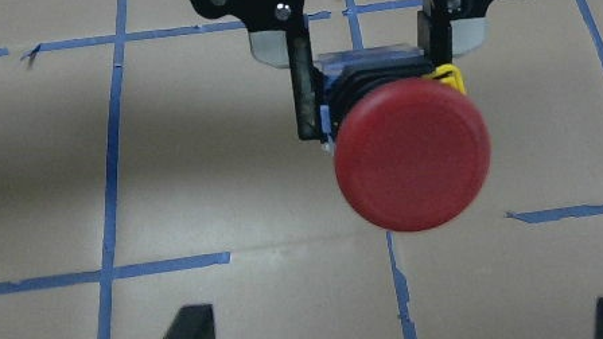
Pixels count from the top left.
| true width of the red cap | 4.5 centimeters |
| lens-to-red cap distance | 18.2 centimeters |
